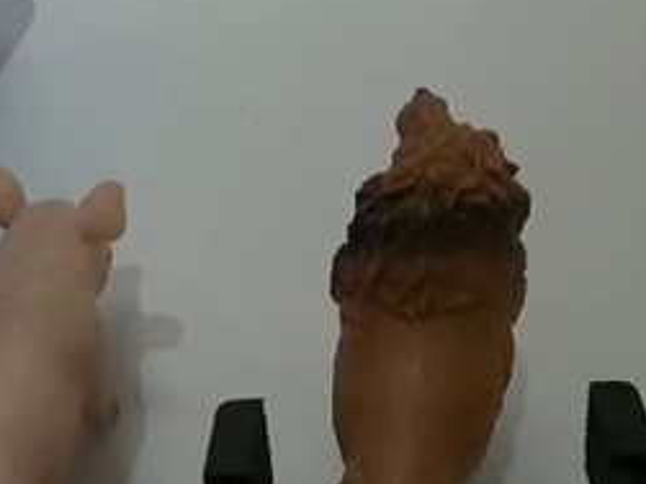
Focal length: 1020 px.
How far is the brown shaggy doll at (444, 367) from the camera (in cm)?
16.7
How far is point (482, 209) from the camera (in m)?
0.17
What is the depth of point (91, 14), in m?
0.29
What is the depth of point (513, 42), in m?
0.30
